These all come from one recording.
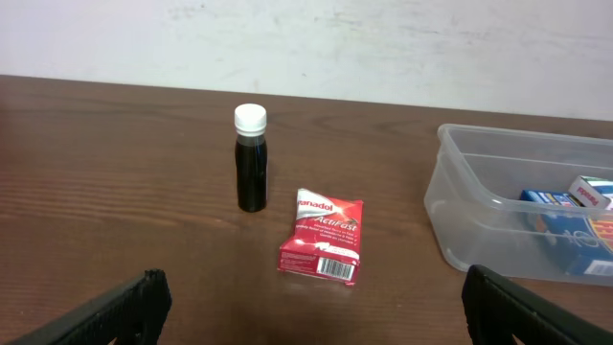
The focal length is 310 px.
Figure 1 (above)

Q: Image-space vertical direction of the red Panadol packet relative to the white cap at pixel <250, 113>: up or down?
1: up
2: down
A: 2
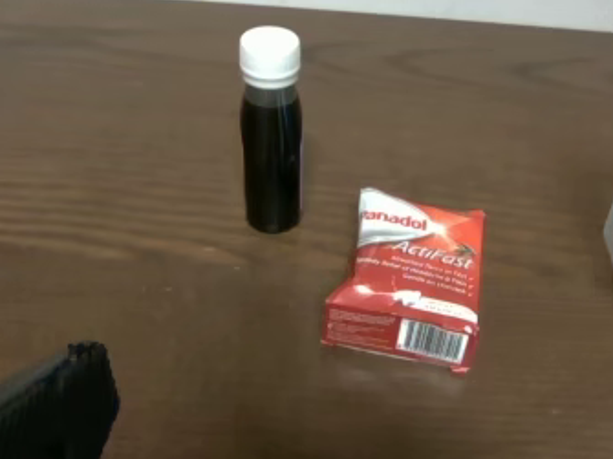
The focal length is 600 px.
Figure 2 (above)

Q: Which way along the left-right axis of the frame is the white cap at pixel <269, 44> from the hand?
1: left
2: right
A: 1
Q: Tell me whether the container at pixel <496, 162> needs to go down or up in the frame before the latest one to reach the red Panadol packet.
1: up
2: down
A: 2
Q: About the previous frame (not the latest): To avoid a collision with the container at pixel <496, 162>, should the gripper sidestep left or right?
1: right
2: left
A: 2
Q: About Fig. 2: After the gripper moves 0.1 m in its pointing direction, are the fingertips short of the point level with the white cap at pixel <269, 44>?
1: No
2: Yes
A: 2
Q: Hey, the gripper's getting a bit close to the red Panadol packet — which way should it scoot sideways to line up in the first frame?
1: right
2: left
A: 1
